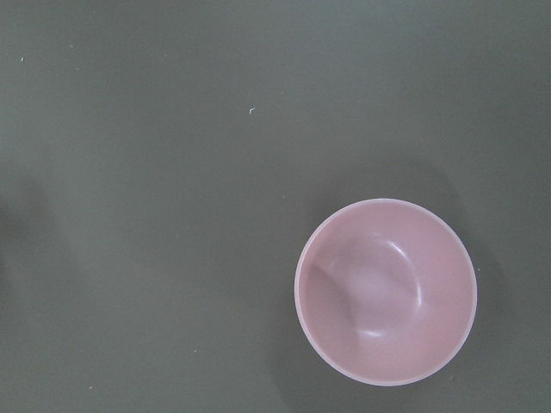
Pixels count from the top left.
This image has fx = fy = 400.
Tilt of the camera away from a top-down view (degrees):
8°
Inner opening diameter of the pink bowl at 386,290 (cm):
13cm
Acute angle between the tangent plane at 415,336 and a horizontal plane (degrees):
58°
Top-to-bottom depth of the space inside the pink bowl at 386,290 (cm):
4cm
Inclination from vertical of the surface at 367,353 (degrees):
33°
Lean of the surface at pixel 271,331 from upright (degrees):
90°
